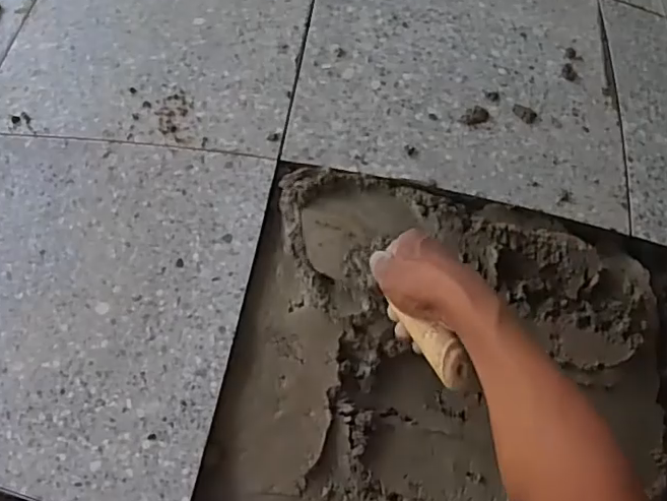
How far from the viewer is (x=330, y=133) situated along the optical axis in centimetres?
68.3

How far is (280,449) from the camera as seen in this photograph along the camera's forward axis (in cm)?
54.4

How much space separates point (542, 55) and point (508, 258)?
0.30 meters

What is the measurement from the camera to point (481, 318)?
411 mm

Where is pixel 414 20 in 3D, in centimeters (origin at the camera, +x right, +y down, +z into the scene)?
(11.6, -29.4, 76.8)

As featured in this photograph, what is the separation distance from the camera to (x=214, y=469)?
535mm

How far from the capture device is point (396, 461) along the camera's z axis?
21.65 inches

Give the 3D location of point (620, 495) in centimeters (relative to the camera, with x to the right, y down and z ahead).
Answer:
(17.2, 12.6, 31.1)

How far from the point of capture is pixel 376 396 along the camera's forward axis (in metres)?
0.57

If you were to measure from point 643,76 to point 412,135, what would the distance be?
36.9 centimetres

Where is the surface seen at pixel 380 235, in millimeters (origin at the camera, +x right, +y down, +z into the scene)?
(47, -16, 626)

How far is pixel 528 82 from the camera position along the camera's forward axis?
730 mm

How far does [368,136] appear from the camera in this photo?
0.68 meters

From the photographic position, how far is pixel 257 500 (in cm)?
52.6
